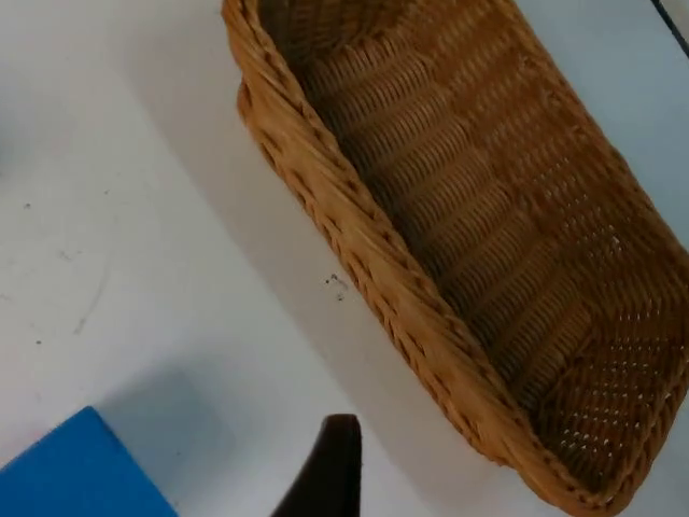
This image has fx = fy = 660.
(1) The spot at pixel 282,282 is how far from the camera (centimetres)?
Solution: 32.6 cm.
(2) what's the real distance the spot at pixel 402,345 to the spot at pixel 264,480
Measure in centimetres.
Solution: 9.5 cm.
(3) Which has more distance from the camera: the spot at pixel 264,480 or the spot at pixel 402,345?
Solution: The spot at pixel 402,345.
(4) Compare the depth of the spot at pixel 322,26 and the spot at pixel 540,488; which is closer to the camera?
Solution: The spot at pixel 540,488.
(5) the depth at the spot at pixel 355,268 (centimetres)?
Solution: 32.4 cm.
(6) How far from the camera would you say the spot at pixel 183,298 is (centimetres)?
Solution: 29.5 cm.
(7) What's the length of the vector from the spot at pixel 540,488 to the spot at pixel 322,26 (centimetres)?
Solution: 26.3 cm.
